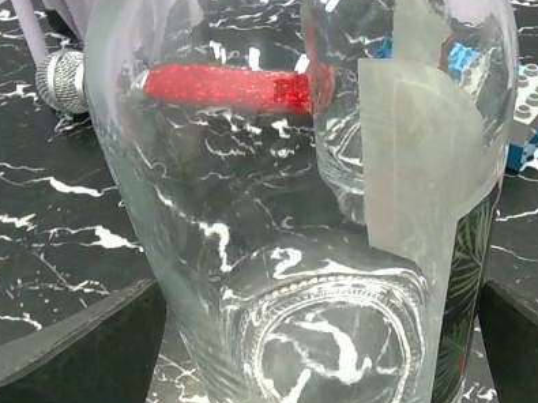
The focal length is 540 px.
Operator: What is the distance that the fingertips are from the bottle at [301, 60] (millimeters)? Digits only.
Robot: 82
